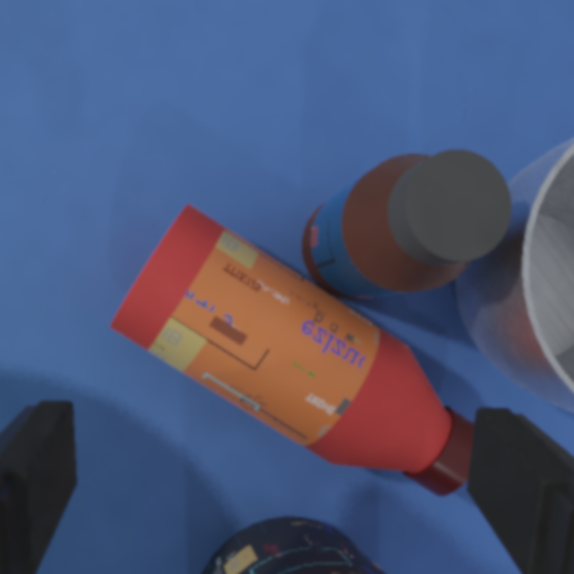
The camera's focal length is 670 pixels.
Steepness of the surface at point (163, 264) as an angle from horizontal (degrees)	1
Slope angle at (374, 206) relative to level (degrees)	65
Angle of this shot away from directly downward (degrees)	13
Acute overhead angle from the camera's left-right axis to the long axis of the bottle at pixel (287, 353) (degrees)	32
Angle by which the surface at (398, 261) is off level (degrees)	67
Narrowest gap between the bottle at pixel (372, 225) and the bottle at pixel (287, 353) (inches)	0.2
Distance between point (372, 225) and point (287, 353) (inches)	1.9
